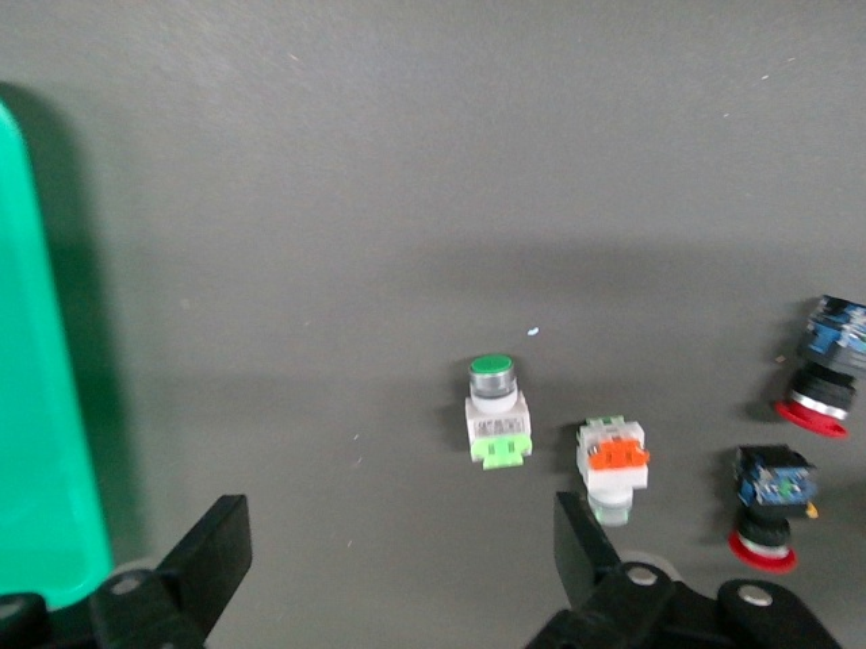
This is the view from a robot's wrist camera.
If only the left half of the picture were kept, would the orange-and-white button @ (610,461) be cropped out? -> yes
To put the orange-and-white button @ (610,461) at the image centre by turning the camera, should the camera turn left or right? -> right
